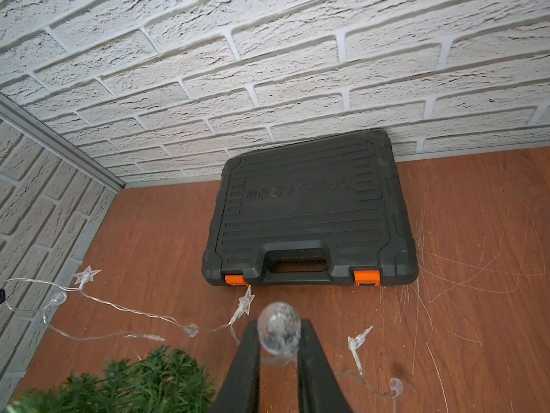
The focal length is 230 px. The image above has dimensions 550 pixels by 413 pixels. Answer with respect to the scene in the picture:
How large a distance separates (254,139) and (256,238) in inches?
8.15

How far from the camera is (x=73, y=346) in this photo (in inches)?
21.52

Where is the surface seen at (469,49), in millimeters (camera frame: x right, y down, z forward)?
(268, -201, 309)

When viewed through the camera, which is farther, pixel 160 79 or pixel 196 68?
pixel 160 79

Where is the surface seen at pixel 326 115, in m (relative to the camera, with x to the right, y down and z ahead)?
(0.095, -0.156, 0.423)

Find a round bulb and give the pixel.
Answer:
(279, 322)

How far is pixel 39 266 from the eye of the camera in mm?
625

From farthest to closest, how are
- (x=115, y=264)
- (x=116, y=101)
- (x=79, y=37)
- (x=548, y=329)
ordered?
(x=115, y=264)
(x=116, y=101)
(x=79, y=37)
(x=548, y=329)

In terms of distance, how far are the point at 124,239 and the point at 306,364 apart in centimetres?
72.5

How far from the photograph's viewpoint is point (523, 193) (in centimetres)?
37.5

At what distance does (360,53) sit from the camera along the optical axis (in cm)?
32.9

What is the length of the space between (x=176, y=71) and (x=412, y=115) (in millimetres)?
422

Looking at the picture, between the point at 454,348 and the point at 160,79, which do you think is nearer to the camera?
the point at 454,348

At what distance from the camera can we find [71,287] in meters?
0.644

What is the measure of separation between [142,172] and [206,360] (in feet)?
1.772

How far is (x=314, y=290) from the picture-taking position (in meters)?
0.417

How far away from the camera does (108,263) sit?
2.088ft

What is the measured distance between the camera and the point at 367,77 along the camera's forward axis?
35.7 cm
